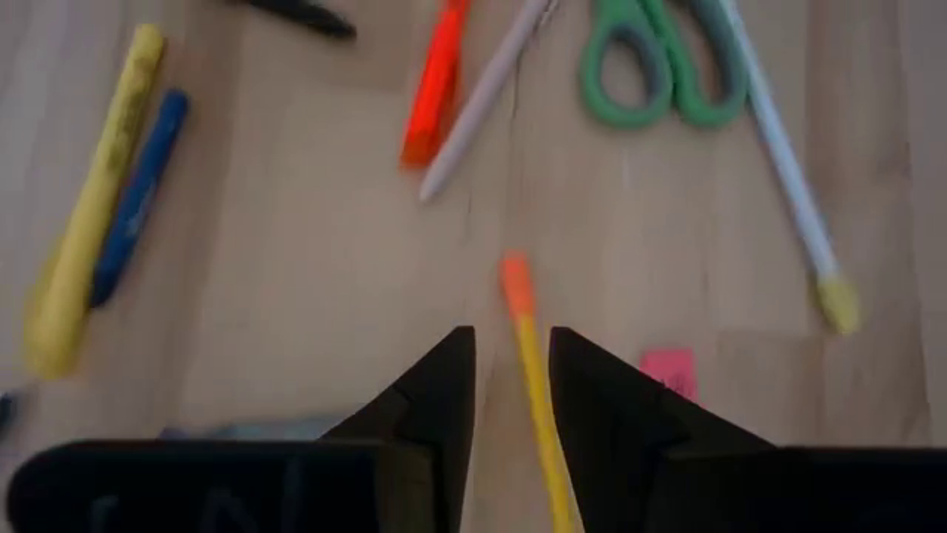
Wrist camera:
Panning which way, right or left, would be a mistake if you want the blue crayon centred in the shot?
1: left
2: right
2
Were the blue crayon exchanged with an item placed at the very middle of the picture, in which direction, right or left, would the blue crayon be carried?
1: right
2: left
1
